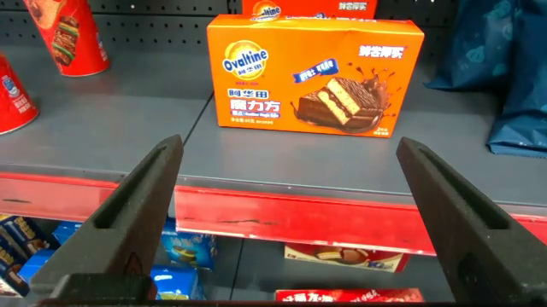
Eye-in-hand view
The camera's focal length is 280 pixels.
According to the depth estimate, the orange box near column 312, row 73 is 24 centimeters from the camera.
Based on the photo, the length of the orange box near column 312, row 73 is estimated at 17 centimeters.
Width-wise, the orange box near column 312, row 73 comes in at 10 centimeters.
